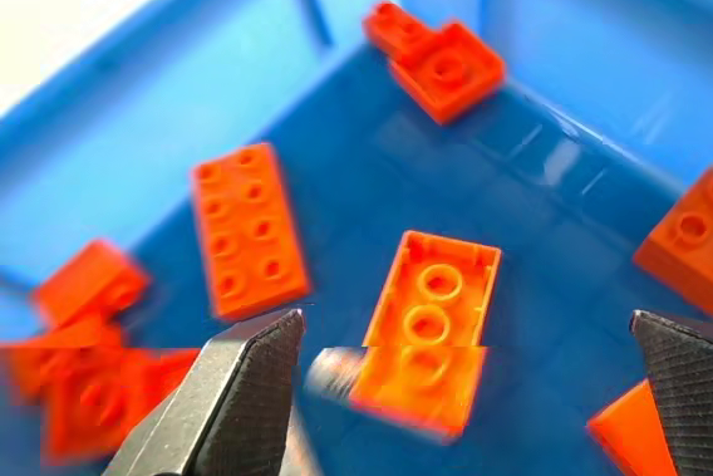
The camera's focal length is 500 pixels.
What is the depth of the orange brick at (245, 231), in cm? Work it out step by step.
True span ≈ 3.1 cm
Opposite edges: (201, 243), (291, 220)
Span in the image = √((291 - 201)² + (243 - 220)²) = 93 px
Distance = focal length · true span / span in the image = 500 · 3.1 / 93 = 16.7 cm
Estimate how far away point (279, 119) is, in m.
0.195
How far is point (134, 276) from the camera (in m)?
0.170
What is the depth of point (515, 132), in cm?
17.7
